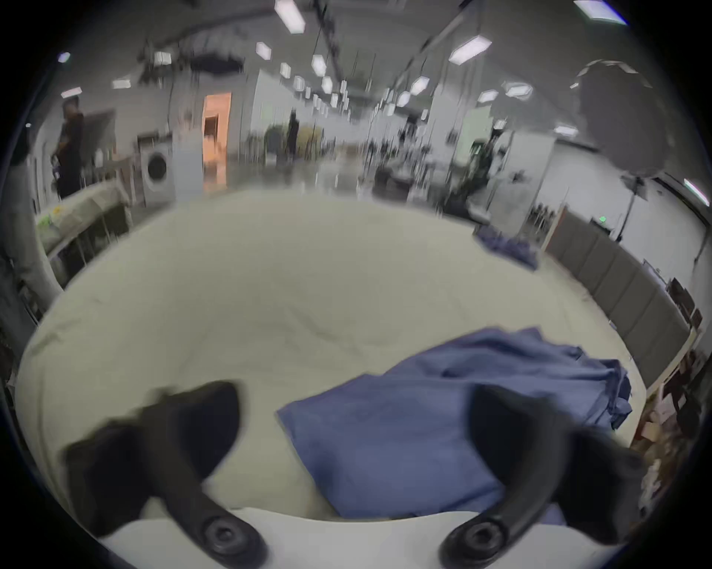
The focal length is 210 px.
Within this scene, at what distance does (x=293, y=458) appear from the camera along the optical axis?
12.8cm

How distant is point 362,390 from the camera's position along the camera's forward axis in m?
0.193

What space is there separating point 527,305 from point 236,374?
57.9 cm

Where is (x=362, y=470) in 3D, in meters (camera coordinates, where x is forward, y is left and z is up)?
(0.130, -0.005, -0.152)

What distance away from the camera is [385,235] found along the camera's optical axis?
52.0 centimetres

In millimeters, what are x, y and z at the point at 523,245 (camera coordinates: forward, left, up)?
(689, -698, 168)

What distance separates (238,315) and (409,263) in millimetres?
330

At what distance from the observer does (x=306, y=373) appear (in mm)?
196

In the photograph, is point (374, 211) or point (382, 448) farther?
point (374, 211)

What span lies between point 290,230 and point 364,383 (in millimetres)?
367

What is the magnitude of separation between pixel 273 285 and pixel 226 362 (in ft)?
0.446

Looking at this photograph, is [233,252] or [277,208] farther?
[277,208]

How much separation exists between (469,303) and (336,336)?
258 mm

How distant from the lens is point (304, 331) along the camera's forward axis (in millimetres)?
239

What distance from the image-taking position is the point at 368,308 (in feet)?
0.963

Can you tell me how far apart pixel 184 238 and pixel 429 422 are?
53.8cm

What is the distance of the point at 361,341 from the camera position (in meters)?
0.243

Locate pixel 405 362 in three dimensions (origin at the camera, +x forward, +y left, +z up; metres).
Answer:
(0.229, -0.058, -0.089)

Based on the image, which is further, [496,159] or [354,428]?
[496,159]

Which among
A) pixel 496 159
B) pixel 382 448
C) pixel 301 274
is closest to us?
pixel 382 448

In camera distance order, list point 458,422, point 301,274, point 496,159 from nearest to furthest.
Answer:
point 458,422, point 301,274, point 496,159

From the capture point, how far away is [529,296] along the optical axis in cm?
43.7

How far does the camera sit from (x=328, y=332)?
0.246 metres
